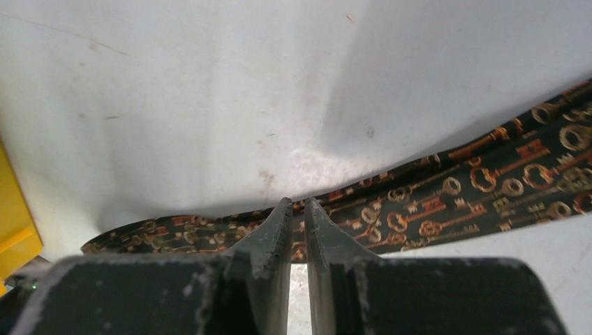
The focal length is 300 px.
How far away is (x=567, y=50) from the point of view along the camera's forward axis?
0.360 ft

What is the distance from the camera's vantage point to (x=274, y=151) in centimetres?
17.7

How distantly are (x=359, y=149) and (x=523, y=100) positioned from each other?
0.237 ft

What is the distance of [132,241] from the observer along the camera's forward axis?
0.814ft

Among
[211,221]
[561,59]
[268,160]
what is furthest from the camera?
[211,221]

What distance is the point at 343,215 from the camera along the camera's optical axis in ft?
0.54

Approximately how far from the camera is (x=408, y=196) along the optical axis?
0.474 ft

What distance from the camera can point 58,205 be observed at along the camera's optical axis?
11.81 inches

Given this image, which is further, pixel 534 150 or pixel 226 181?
pixel 226 181

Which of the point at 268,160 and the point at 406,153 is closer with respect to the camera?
the point at 406,153

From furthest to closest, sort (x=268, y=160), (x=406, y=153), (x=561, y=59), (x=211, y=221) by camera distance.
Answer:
1. (x=211, y=221)
2. (x=268, y=160)
3. (x=406, y=153)
4. (x=561, y=59)

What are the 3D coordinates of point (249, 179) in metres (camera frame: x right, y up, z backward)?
(-0.032, -0.007, -0.193)

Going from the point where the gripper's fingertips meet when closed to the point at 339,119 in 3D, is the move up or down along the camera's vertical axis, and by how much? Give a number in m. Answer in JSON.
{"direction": "up", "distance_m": 0.042}

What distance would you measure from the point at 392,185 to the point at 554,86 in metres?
0.08

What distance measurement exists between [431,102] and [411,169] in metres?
0.03

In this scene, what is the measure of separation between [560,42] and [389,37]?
0.06m

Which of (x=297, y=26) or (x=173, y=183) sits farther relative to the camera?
(x=173, y=183)

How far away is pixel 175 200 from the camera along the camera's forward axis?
23.0cm

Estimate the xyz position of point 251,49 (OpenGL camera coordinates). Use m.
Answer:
(-0.024, 0.060, -0.152)

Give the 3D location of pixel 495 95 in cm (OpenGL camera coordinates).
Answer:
(8.2, 3.0, -12.4)

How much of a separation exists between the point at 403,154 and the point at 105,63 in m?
0.19

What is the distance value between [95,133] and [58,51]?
5.9 cm

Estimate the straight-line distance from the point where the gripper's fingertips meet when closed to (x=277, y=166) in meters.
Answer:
0.04

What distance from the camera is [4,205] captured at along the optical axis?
11.68 inches

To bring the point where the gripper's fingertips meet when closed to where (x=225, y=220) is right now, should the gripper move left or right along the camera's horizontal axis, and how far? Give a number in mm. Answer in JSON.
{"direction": "left", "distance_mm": 51}

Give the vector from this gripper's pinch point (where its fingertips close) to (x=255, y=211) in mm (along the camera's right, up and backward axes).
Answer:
(-28, -12, -55)

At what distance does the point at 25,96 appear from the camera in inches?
9.20
